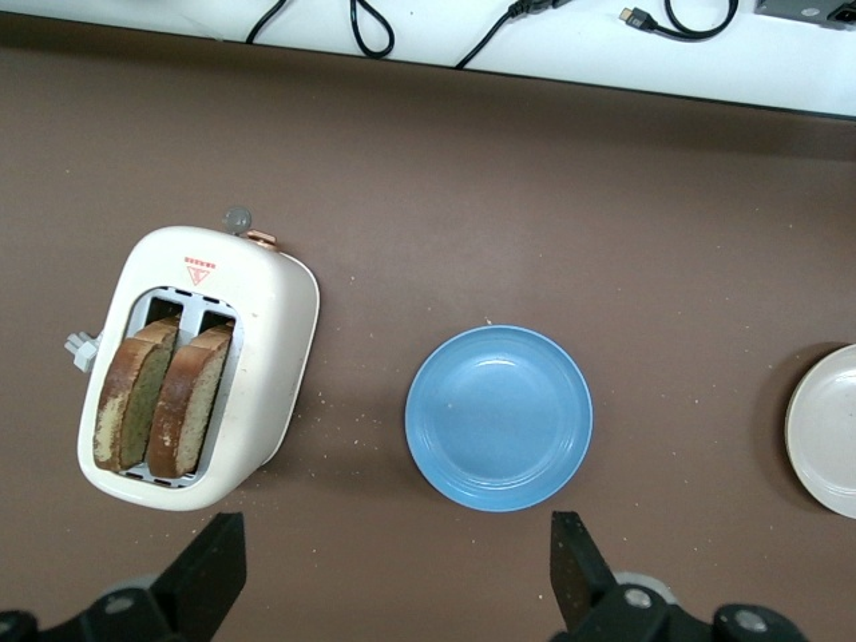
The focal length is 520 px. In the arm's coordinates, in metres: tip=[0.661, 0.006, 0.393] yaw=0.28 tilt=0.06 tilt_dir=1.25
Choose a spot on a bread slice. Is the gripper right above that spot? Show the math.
Bread slice: pixel (141, 360)
Spot straight below the gripper: (412, 369)
Error right in the image ~ -0.180 m
Error up in the image ~ 0.035 m
Image right, in the arm's axes = (cos(yaw), sin(yaw)) = (cos(0.28), sin(0.28)) = (0.961, 0.276)
Image up, in the arm's axes = (-sin(yaw), cos(yaw)) = (-0.276, 0.961)
Move = error right * image right + error up * image up = -0.180 * (0.961, 0.276) + 0.035 * (-0.276, 0.961) = (-0.183, -0.016) m
Goal = tip + move = (0.661, 0.006) + (-0.183, -0.016) = (0.478, -0.010) m
Length of the move = sqrt((-0.183)**2 + (-0.016)**2) = 0.184 m
Lined up (within 0.02 m)? 0.184 >= 0.02, so no
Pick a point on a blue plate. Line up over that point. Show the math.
Blue plate: pixel (498, 415)
Spot straight below the gripper: (412, 369)
Error right in the image ~ 0.093 m
Error up in the image ~ -0.051 m
Image right, in the arm's axes = (cos(yaw), sin(yaw)) = (cos(0.28), sin(0.28)) = (0.961, 0.276)
Image up, in the arm's axes = (-sin(yaw), cos(yaw)) = (-0.276, 0.961)
Move = error right * image right + error up * image up = 0.093 * (0.961, 0.276) + (-0.051) * (-0.276, 0.961) = (0.103, -0.023) m
Goal = tip + move = (0.661, 0.006) + (0.103, -0.023) = (0.764, -0.017) m
Length of the move = sqrt(0.103**2 + (-0.023)**2) = 0.106 m
Lined up already (within 0.02 m)? 0.106 >= 0.02, so no
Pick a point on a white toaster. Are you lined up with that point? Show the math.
White toaster: pixel (203, 277)
Spot straight below the gripper: (412, 369)
Error right in the image ~ -0.155 m
Error up in the image ~ 0.094 m
Image right, in the arm's axes = (cos(yaw), sin(yaw)) = (cos(0.28), sin(0.28)) = (0.961, 0.276)
Image up, in the arm's axes = (-sin(yaw), cos(yaw)) = (-0.276, 0.961)
Move = error right * image right + error up * image up = -0.155 * (0.961, 0.276) + 0.094 * (-0.276, 0.961) = (-0.175, 0.048) m
Goal = tip + move = (0.661, 0.006) + (-0.175, 0.048) = (0.486, 0.054) m
Length of the move = sqrt((-0.175)**2 + 0.048**2) = 0.181 m
Lined up (within 0.02 m)? 0.181 >= 0.02, so no
